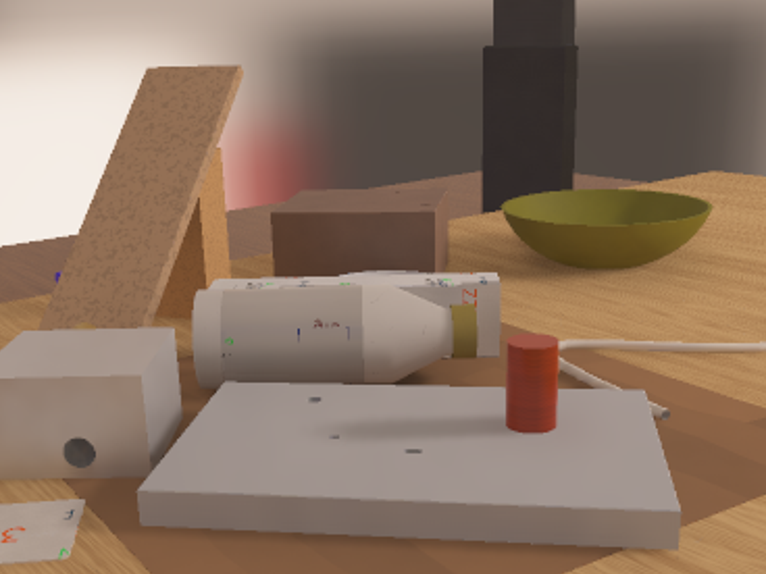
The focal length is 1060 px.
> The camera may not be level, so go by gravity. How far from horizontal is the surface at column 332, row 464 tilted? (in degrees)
0
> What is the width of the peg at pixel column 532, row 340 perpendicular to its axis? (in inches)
1
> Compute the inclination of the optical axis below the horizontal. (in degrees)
14
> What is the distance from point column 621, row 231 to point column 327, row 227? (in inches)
8
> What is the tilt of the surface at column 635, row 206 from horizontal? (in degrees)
58
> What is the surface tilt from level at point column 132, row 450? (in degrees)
90
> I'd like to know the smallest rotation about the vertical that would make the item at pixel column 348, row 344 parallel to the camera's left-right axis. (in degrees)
1
